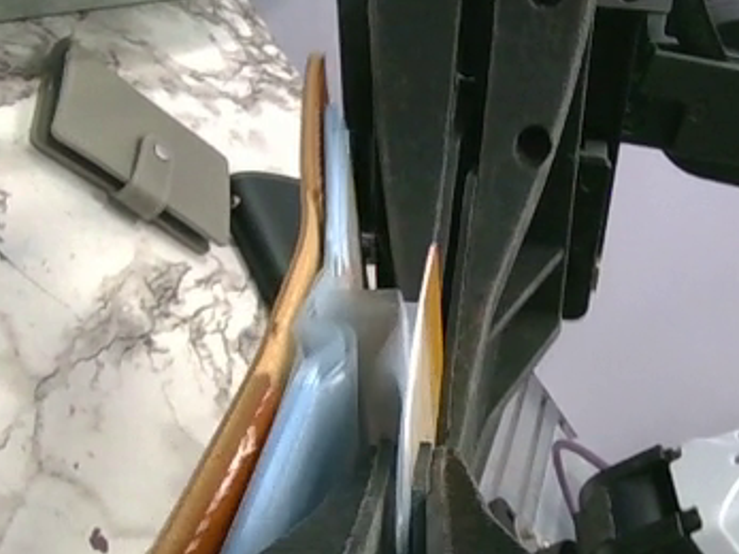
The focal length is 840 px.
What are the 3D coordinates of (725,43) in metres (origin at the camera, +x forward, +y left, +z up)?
(0.256, -0.110, 0.072)

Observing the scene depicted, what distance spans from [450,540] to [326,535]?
15 mm

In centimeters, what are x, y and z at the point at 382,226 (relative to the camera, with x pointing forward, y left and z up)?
(21.4, -0.4, 1.2)

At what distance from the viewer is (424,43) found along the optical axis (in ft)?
0.621

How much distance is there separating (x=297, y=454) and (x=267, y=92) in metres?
0.541

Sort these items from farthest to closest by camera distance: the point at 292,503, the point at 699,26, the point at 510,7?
the point at 699,26 > the point at 510,7 > the point at 292,503

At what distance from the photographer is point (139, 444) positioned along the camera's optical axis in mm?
351

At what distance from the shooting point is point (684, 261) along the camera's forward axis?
69.5 centimetres

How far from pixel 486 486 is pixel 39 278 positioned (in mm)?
288

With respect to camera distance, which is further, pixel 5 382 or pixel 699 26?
pixel 5 382

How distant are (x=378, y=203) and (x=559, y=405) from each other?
1.991ft

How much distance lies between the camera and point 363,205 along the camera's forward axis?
21.5 centimetres

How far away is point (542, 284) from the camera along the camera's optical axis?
0.735ft

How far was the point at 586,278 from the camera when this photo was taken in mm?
229

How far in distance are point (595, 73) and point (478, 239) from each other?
6.2 centimetres

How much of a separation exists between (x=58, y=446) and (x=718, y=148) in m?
0.258

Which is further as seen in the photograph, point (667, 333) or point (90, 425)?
point (667, 333)

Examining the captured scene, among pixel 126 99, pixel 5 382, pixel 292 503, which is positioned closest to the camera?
pixel 292 503

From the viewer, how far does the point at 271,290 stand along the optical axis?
482 millimetres

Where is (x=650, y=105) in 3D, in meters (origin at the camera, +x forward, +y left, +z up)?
(0.257, -0.087, 0.053)

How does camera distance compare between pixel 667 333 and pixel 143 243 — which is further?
pixel 667 333

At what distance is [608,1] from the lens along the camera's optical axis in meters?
0.197

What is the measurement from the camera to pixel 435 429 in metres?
0.172
